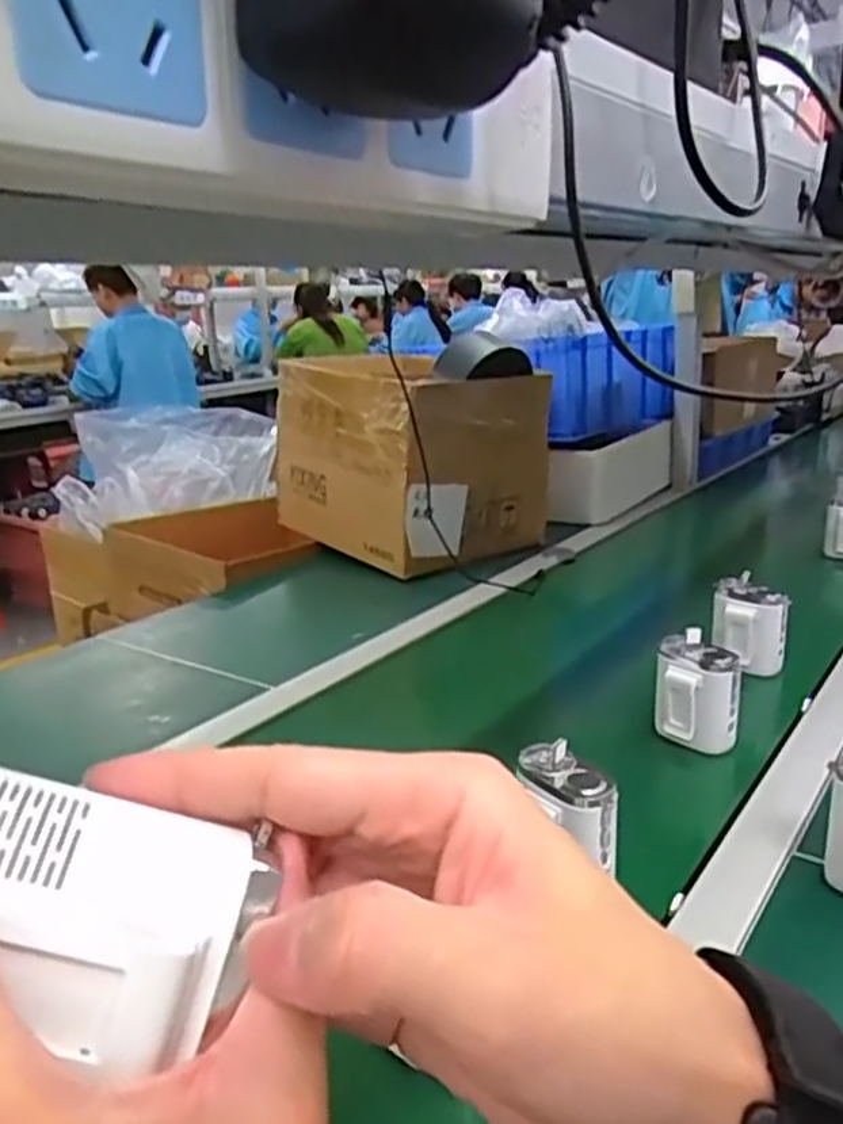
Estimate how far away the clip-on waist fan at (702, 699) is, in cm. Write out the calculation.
Endpoints: (697, 626), (697, 752)
Actual size: about 10.5 cm
Size in pixels = 752 - 626 = 126 px
Focal length: about 880 px
Distance = focal length * actual size / size in pixels = 880 * 10.5 / 126 = 73.3 cm
